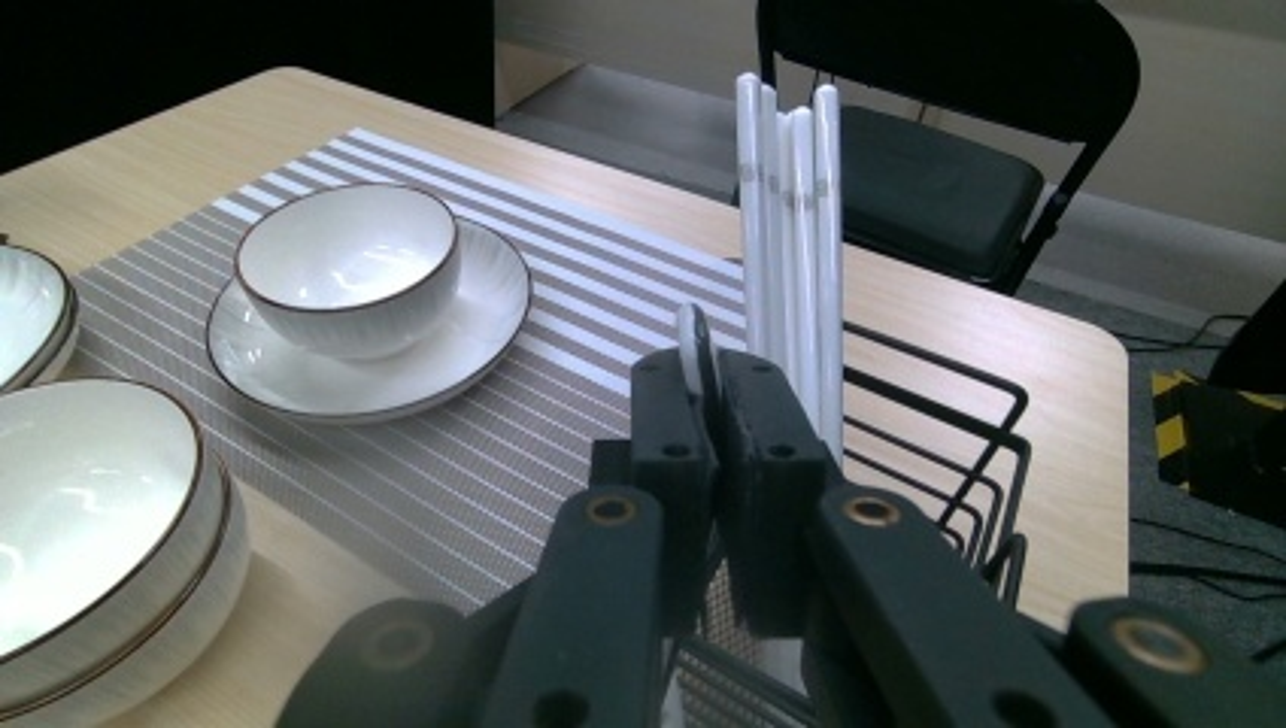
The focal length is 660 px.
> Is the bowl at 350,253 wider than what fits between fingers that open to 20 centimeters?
nope
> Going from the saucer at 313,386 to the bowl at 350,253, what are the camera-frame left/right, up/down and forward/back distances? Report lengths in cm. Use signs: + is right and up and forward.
(+1.2, +7.8, +1.8)
